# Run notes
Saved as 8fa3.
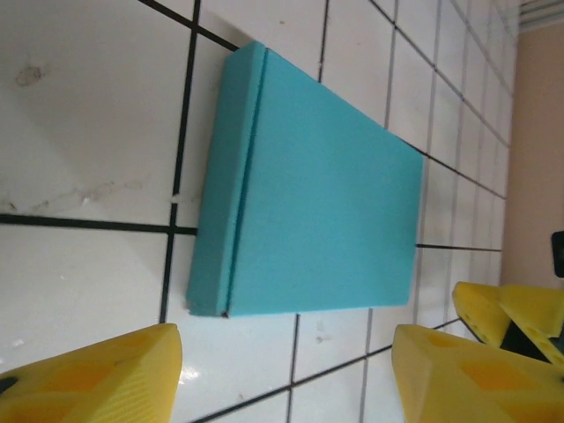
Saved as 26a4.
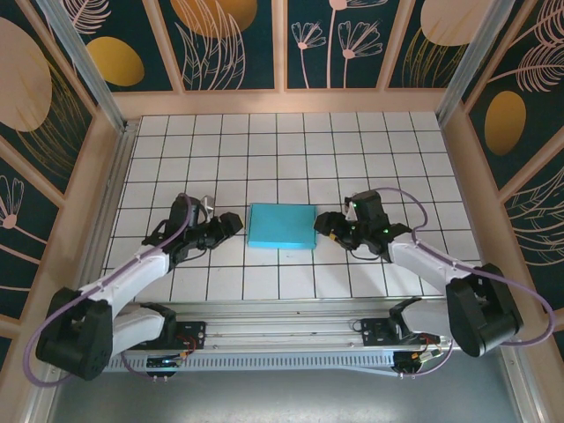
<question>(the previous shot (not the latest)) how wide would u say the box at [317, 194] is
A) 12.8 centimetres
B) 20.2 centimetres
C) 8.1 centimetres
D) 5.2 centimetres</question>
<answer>A</answer>
